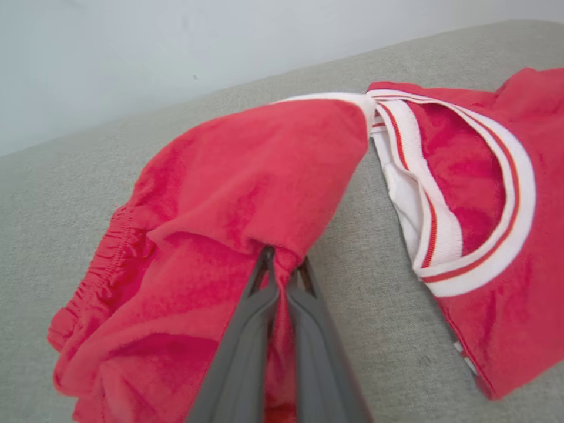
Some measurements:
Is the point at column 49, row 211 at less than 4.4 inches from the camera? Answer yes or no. No.
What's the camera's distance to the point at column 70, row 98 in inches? Somewhere near 20.9 inches.
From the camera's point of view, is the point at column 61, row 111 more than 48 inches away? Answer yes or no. No.
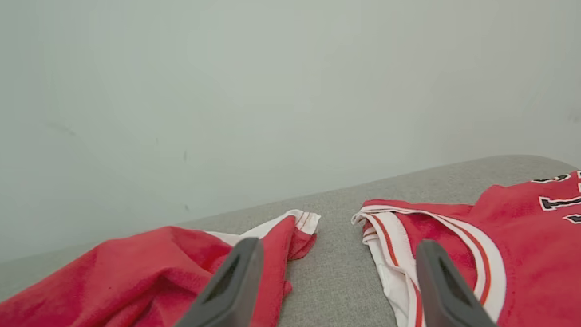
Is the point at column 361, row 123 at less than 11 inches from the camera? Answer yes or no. No.
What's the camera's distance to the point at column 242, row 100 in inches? Somewhere near 23.0 inches.
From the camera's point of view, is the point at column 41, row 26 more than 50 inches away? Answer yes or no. No.
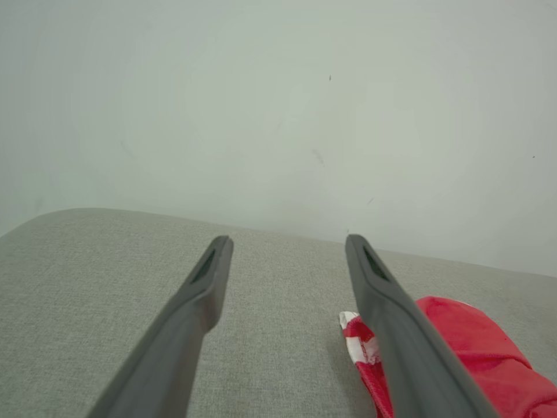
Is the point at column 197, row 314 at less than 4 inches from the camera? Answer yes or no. Yes.
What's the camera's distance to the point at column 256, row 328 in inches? Somewhere near 9.5 inches.
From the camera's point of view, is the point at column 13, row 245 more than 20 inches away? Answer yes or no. No.
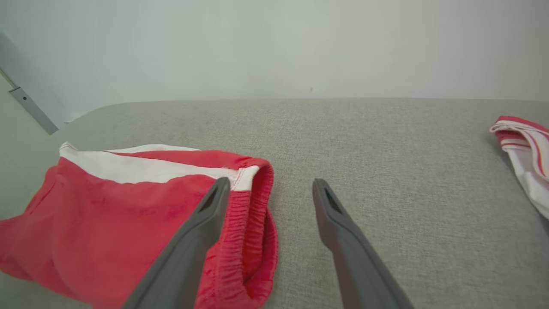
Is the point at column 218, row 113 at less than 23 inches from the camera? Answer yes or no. Yes.
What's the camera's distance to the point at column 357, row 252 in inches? Somewhere near 2.6 inches.
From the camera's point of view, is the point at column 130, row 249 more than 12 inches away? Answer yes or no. No.
